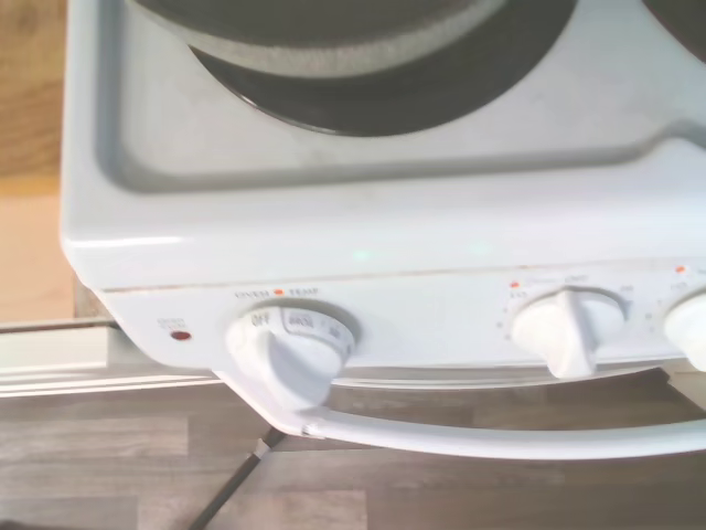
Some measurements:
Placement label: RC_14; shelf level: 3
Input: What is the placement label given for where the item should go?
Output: RC_14
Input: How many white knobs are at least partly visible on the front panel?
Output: Three
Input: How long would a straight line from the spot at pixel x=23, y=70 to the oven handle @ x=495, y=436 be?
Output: 31.9 cm.
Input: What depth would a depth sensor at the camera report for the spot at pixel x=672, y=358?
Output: 36.2 cm.
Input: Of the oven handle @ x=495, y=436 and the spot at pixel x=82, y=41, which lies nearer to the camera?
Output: The spot at pixel x=82, y=41.
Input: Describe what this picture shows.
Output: It shows the front corner of a white electric stove from above, with control knobs, a curved door handle and part of a cooktop, over a grey wood-look floor.
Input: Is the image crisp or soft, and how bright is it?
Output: The image is bright and somewhat soft, with the small lettering hard to read.
